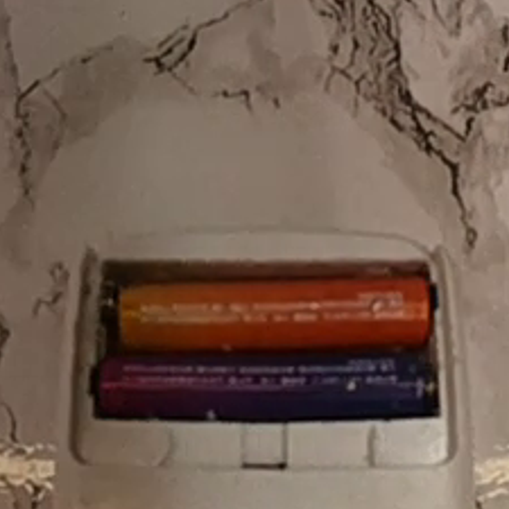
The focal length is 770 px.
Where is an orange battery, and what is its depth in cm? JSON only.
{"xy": [347, 313], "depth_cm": 10.0}
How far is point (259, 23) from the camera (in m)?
0.176
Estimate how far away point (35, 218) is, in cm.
16.2
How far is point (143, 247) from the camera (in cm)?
10.5
